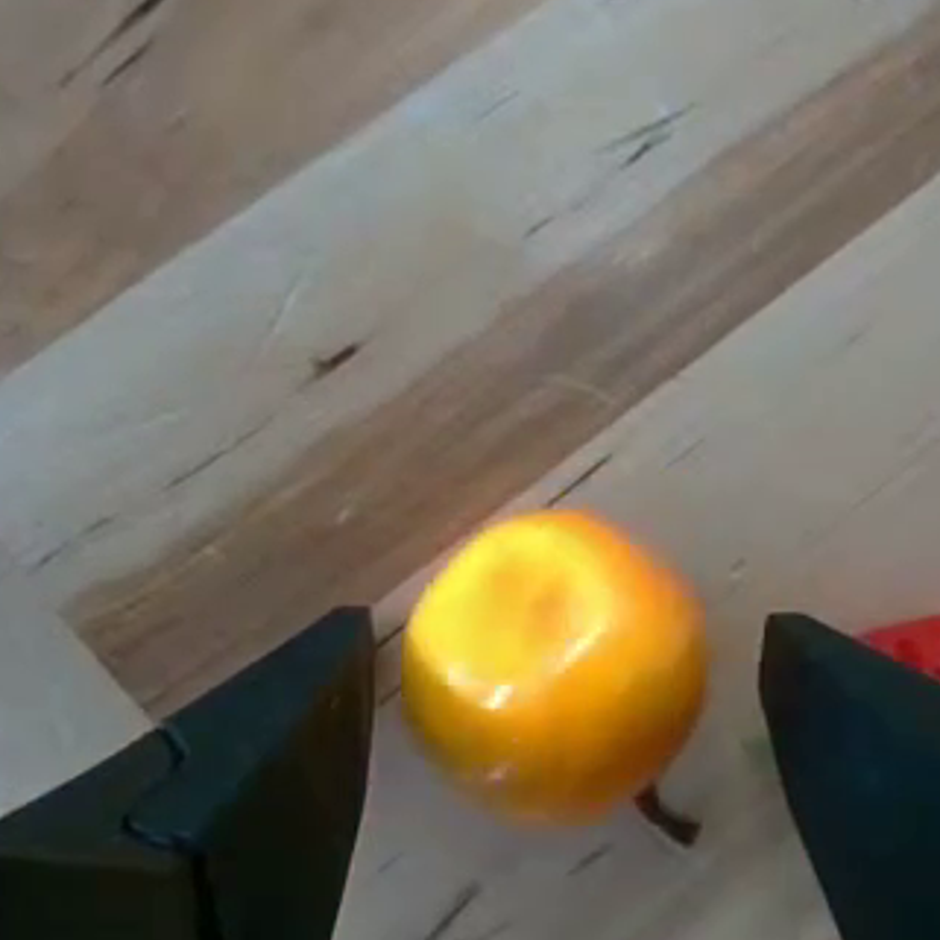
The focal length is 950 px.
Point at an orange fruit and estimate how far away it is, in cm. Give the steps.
Pixel: (551, 666)
Endpoints: (433, 579), (672, 758)
Span in the image = √((672 - 433)² + (758 - 579)²) = 299 px
Actual span ≈ 3.0 cm
Depth = focal length × actual span / span in the image = 950 × 3.0 / 299 = 9.5 cm
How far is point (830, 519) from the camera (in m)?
0.120
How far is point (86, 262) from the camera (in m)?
0.098
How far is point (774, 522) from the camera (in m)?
0.118
